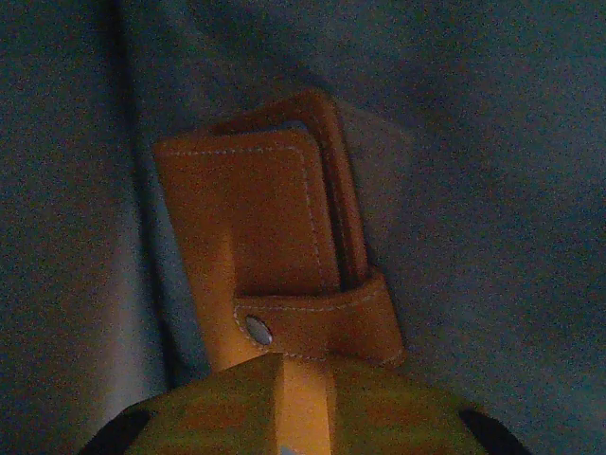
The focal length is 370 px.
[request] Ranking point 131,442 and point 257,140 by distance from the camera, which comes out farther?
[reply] point 257,140
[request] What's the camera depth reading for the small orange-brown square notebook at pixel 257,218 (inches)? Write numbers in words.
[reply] three inches
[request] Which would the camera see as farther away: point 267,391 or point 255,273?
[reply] point 255,273
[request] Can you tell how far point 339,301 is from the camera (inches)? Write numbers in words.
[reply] three inches
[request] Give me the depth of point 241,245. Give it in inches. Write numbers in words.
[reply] four inches
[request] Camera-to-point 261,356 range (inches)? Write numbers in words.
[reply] three inches
